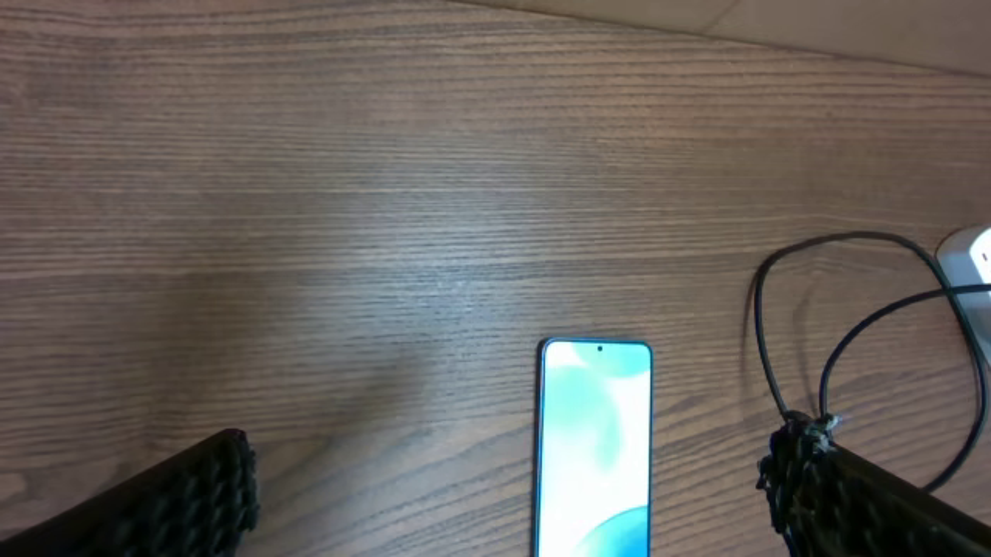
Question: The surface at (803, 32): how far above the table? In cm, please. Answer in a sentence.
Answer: It's 1.7cm up.

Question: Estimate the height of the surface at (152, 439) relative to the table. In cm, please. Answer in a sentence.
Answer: It's 0.0cm up.

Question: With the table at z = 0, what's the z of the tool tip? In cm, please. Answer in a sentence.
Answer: The drop is 19.5cm.

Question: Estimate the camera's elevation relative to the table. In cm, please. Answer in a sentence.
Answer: The camera is at 28.9cm.

